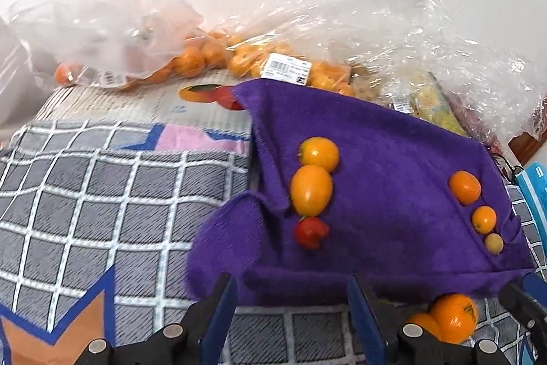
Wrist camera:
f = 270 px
The purple towel @ (384, 170) remains still. In the picture, must the small red fruit @ (311, 232) travel down or up to get to it?
Up
right or left: where does the small red fruit @ (311, 232) have to go to get to the grey checked cover @ (80, 214)?
Left
Horizontally in the photo, is the path from the purple towel @ (384, 170) to the grey checked cover @ (80, 214) to the right or to the left?
Left
If the robot picked up the small red fruit @ (311, 232) and set it down at the purple towel @ (384, 170), would the object move farther from the camera or closer to the camera?
Farther
With the gripper fingers opening to 4.2 centimetres, is the small red fruit @ (311, 232) narrow enough to fit between them?
Yes
